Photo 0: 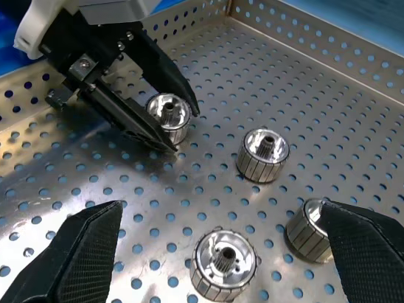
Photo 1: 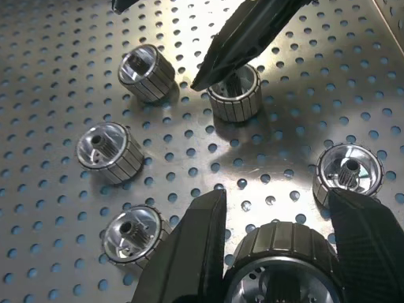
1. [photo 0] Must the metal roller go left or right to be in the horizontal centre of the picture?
left
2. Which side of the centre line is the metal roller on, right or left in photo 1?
left
